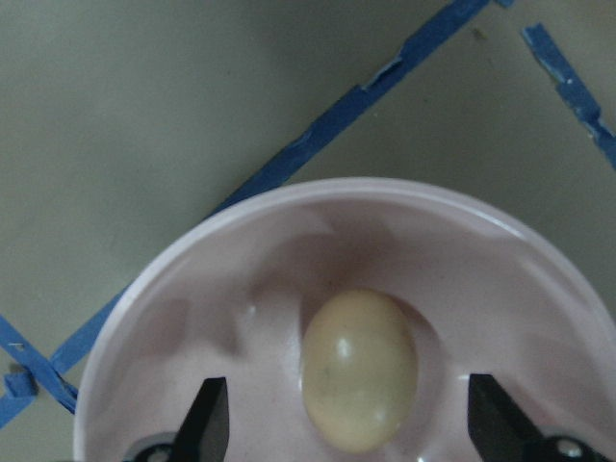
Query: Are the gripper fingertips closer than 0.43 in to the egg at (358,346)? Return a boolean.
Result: False
